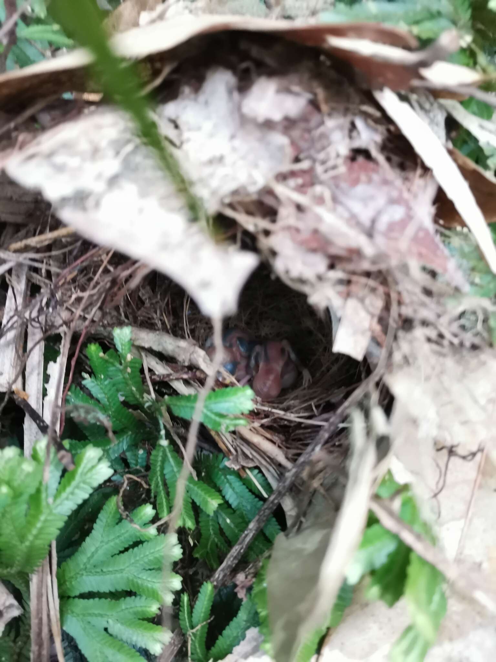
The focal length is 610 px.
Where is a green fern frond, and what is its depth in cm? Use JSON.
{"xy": [121, 619], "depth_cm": 19.6}
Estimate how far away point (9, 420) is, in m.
0.227
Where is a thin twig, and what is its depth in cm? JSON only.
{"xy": [294, 469], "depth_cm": 19.8}
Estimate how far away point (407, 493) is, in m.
0.159
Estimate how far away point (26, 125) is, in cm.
15.6
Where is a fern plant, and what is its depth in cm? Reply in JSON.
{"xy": [145, 424], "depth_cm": 22.2}
